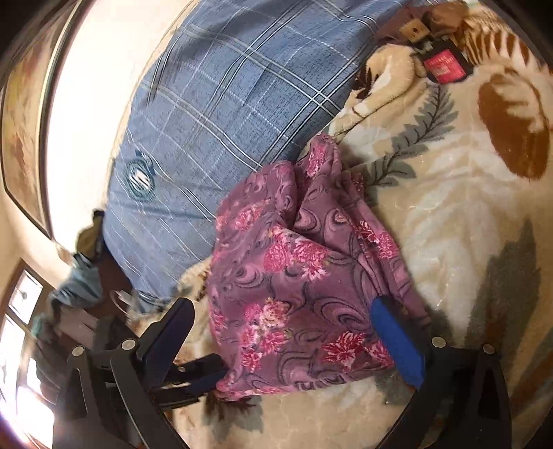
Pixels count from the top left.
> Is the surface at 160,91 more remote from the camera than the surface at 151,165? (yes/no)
No.
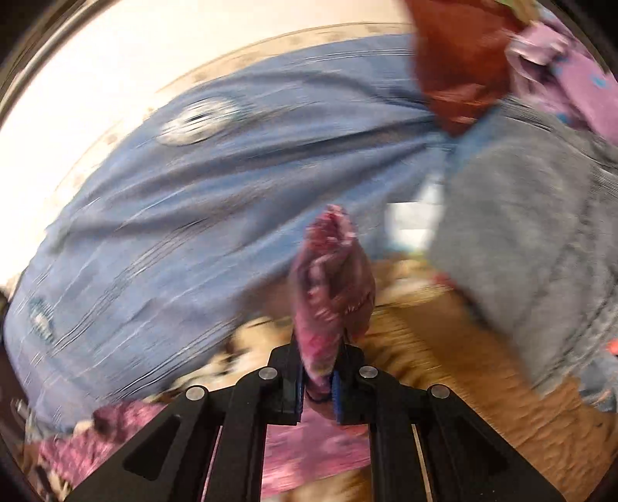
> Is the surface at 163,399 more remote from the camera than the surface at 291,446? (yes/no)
Yes.
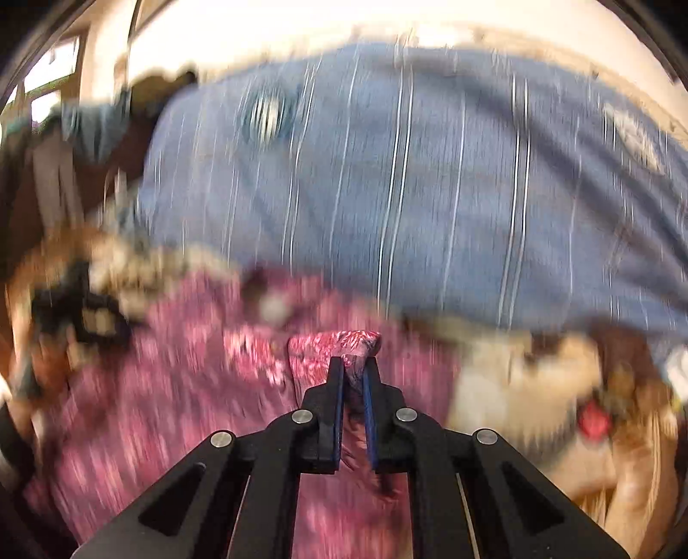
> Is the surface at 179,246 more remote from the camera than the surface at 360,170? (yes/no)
Yes.
